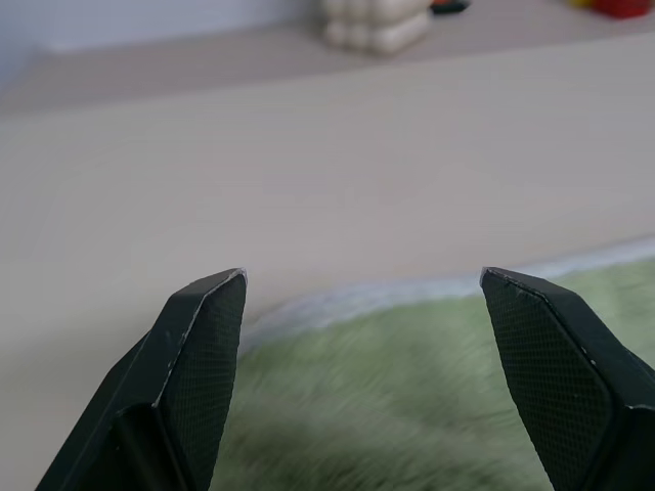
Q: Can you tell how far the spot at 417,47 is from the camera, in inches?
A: Approx. 14.8 inches.
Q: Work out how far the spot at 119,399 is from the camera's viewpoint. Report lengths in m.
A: Approx. 0.059 metres.
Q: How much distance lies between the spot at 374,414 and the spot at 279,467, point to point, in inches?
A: Approx. 1.2 inches.
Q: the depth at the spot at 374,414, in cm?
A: Approx. 12.1 centimetres.
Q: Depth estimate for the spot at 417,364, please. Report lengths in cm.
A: Approx. 13.4 centimetres.
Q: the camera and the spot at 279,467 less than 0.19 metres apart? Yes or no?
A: Yes.
